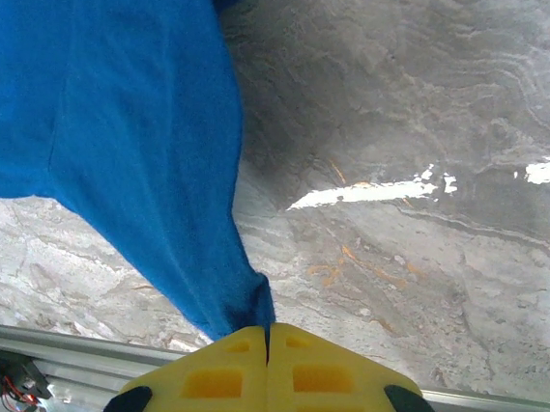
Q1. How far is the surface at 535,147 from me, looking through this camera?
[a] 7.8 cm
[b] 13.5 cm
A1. b

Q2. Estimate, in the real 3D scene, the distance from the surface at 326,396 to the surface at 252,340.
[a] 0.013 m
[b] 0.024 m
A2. b

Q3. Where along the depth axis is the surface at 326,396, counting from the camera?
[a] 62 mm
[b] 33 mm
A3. a

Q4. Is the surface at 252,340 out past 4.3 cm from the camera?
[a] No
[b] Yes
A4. b

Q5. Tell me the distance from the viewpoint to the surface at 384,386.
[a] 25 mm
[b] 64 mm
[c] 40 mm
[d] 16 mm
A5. b

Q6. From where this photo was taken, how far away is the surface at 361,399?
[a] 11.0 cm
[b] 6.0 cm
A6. b

